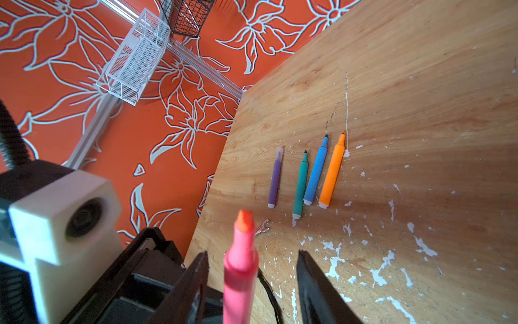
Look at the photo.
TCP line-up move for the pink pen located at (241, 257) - 0.3cm to the left and 2.5cm up
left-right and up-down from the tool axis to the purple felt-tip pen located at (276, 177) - 5.5cm to the right and 13.0cm down
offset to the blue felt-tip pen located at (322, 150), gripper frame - 12.7cm to the right, 4.7cm down and 22.9cm forward
